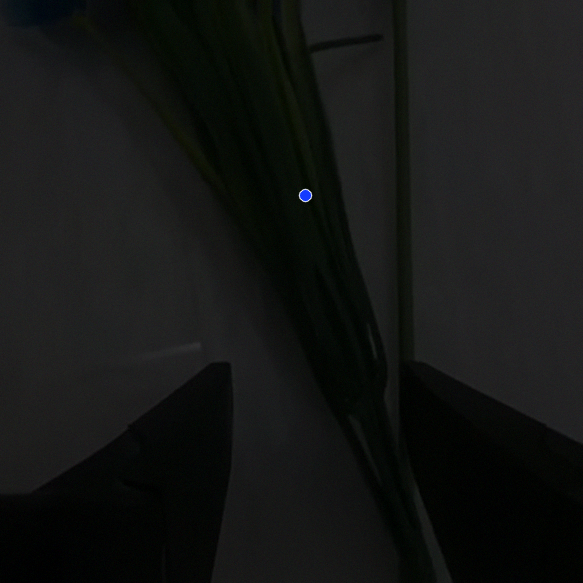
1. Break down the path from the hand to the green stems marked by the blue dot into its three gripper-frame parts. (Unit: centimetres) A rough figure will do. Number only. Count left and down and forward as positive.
[0, -3, 3]
